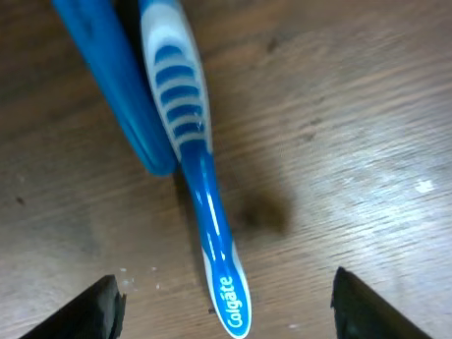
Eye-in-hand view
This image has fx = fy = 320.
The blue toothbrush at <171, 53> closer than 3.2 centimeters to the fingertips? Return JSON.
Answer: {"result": false}
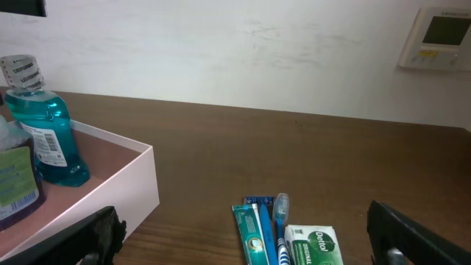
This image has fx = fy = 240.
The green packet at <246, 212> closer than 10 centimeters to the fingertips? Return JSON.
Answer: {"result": false}
